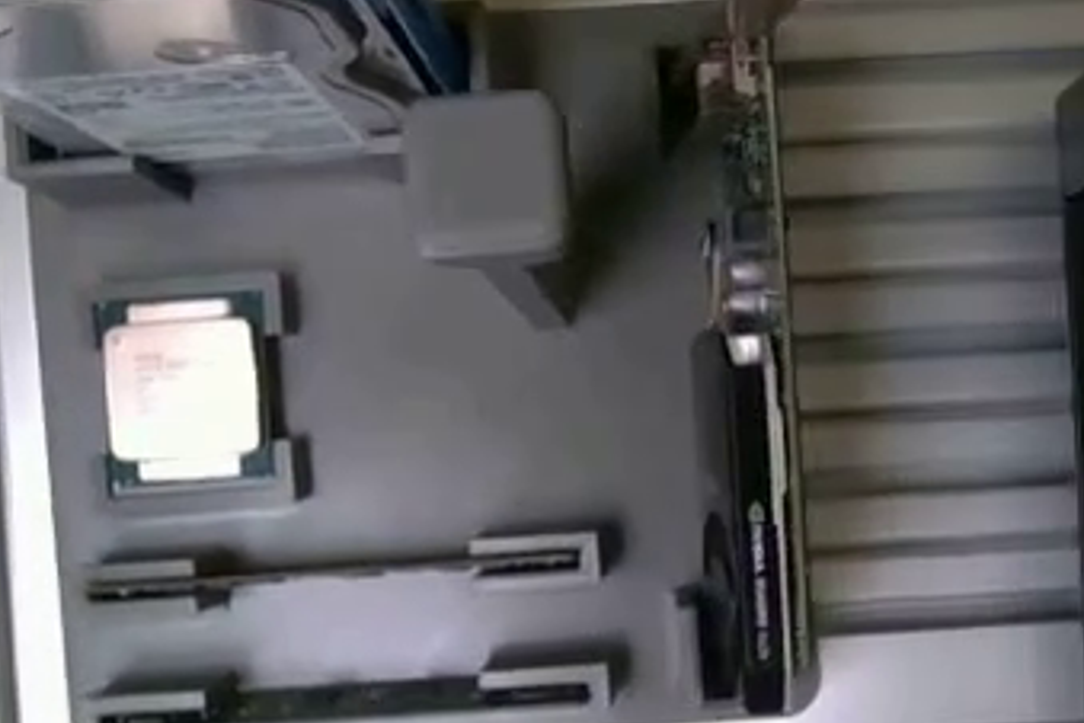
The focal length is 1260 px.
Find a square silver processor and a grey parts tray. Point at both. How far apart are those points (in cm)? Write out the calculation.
Square silver processor: at (187, 417), depth ≈ 34.5 cm
Grey parts tray: at (455, 423), depth ≈ 35.8 cm
Difference in the image plane ≈ 7.2 cm
Depth difference = 35.8 − 34.5 = 1.3 cm
Straight-line distance = √(difference in the image plane² + depth difference²) = √(7.2² + 1.3²) = 7.3 cm
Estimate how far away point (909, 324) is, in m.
0.369
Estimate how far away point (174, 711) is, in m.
0.342
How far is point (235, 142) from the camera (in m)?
0.320
